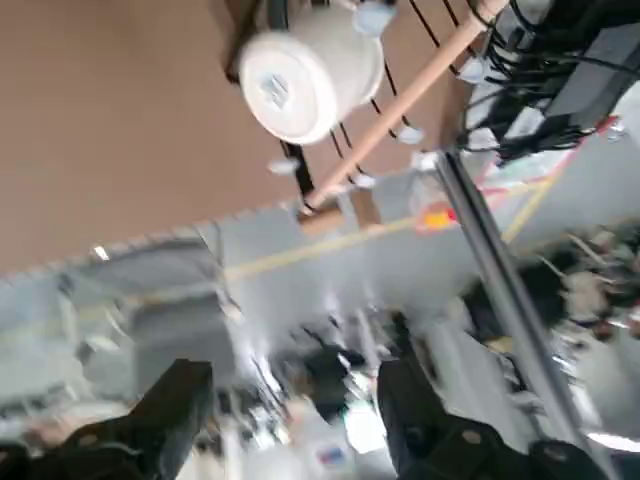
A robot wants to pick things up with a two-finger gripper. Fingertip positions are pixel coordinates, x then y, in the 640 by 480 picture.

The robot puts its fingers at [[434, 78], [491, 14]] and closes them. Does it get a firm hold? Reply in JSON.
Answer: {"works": true}

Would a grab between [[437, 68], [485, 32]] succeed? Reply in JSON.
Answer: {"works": true}

